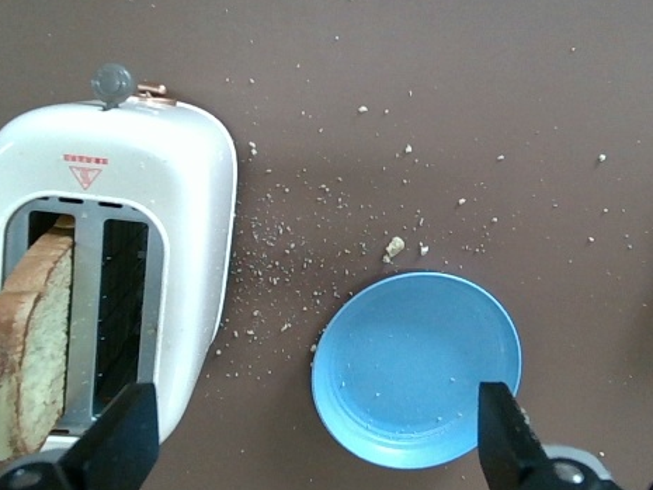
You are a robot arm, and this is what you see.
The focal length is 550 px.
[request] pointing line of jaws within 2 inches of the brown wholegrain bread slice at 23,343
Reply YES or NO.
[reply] NO.
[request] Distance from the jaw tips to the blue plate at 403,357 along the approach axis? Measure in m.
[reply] 0.344 metres.
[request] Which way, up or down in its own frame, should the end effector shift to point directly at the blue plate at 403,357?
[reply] Down.
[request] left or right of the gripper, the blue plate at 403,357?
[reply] Right.
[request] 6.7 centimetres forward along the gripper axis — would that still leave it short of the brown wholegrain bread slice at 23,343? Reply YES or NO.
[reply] YES.
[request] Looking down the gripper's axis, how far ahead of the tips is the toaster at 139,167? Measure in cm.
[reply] 14.7 centimetres.
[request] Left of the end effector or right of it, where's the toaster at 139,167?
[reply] Left.
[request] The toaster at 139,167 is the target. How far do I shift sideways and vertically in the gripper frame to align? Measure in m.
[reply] 0.111 metres left, 0.061 metres up.
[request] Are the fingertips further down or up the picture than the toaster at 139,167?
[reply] Down.
